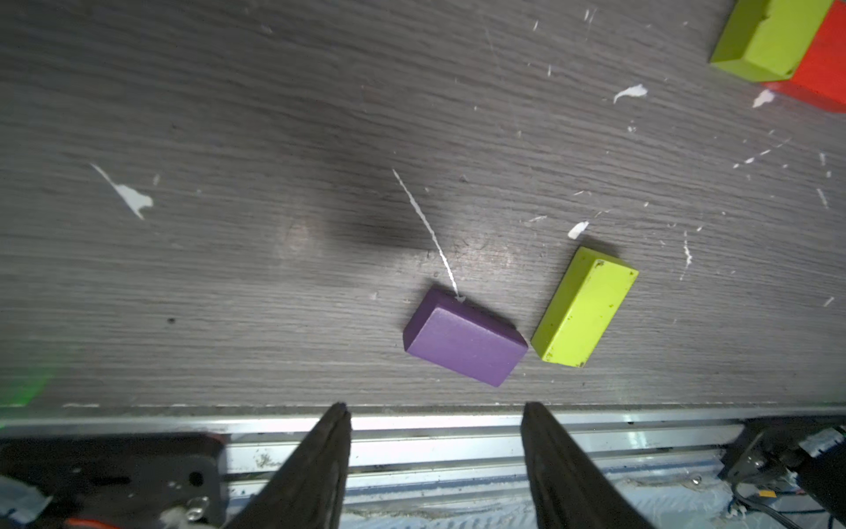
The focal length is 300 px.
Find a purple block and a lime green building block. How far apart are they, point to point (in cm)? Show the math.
Purple block: at (450, 335), depth: about 14.2 cm
Lime green building block: at (597, 281), depth: about 14.8 cm
Gap across the image: about 7.7 cm
Depth gap = 14.8 - 14.2 = 0.6 cm
Distance = sqrt(gap across the image^2 + depth gap^2) = sqrt(7.7^2 + 0.6^2) = 7.7 cm
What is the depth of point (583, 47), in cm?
11.9
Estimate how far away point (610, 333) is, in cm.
18.7
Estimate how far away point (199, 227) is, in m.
0.117
